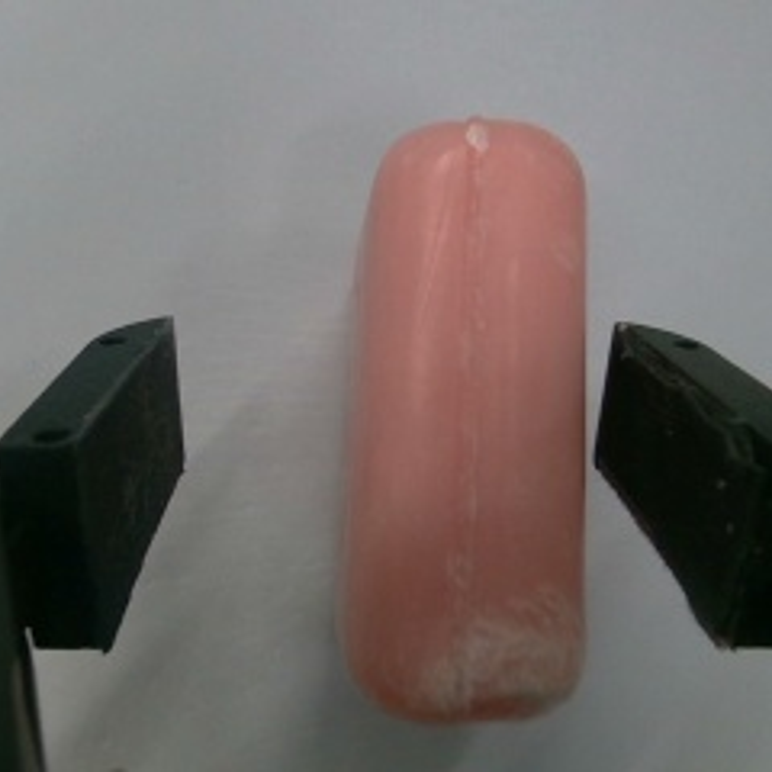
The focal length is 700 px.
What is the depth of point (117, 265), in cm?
14.2
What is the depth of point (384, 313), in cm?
9.1
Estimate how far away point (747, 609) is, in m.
0.075
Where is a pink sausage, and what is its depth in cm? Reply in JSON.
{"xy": [464, 561], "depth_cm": 8.2}
